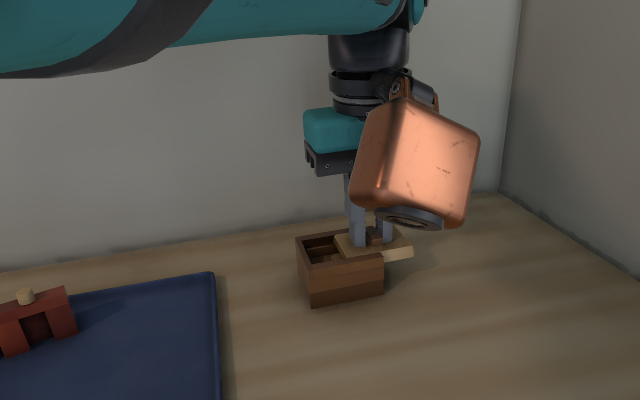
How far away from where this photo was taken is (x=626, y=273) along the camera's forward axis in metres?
0.465

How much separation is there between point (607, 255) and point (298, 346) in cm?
35.1

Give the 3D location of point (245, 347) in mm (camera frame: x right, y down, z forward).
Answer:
(-63, 125, 382)

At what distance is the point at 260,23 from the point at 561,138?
0.514 metres

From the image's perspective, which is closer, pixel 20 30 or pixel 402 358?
pixel 20 30

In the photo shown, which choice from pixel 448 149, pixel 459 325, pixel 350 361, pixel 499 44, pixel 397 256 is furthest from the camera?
pixel 499 44

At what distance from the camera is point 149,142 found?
510mm

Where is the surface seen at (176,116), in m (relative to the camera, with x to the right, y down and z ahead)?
(-0.161, -0.094, 0.506)

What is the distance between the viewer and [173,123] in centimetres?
50.8

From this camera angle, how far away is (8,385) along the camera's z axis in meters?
0.352

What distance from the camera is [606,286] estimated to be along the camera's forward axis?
1.410ft

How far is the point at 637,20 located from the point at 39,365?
0.604 m

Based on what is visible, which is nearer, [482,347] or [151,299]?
[482,347]

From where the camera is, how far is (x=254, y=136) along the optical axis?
537 mm

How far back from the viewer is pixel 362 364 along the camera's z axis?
0.357 meters

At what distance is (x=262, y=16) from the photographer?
10.1 centimetres

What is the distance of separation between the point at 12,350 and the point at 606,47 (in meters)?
0.616

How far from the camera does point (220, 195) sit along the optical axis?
21.90 inches

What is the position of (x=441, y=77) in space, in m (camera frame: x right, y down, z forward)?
(0.153, -0.155, 0.567)

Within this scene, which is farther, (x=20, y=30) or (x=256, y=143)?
(x=256, y=143)

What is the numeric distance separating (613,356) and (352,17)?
335 mm

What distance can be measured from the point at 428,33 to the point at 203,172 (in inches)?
12.50

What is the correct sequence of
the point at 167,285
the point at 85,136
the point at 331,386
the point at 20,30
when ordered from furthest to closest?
1. the point at 85,136
2. the point at 167,285
3. the point at 331,386
4. the point at 20,30
